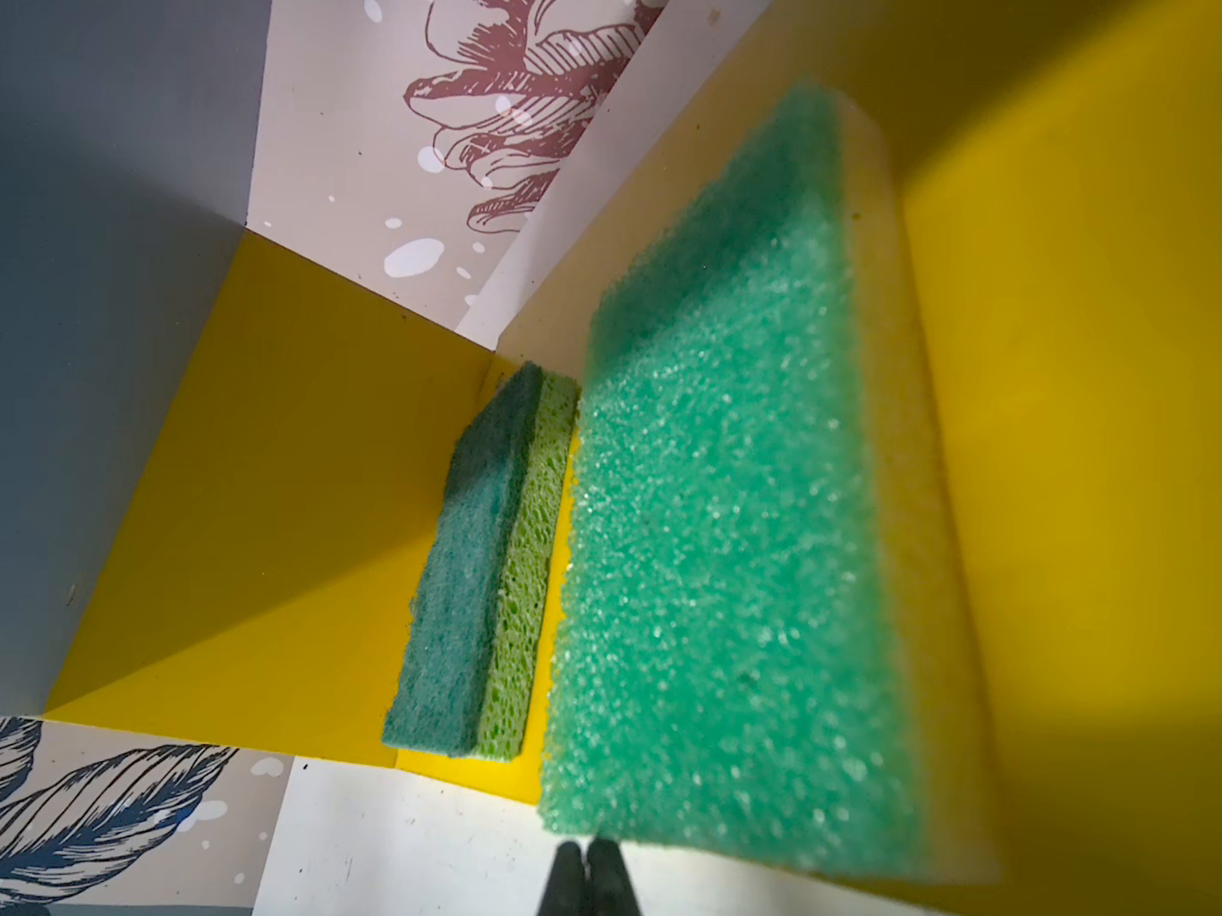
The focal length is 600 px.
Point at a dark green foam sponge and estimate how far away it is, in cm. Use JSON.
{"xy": [440, 692], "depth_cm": 17.5}
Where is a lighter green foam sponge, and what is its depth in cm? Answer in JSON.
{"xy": [767, 715], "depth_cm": 7.2}
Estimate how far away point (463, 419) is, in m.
0.306
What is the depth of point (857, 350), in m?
0.080
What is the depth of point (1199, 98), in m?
0.070
